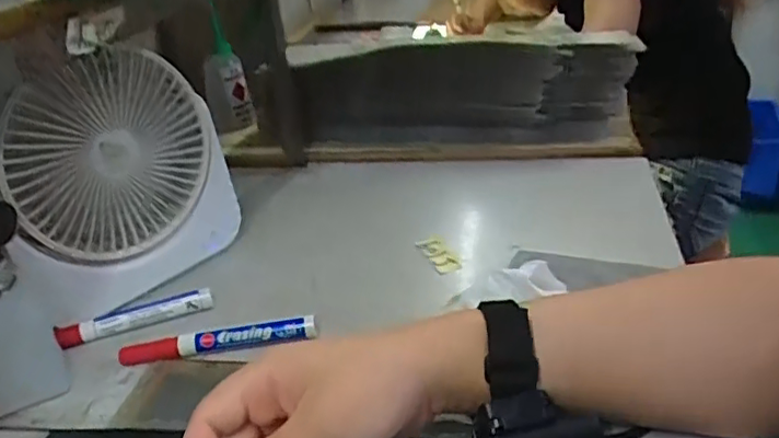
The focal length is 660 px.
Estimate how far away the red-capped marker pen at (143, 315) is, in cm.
51.6
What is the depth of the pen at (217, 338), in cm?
48.0
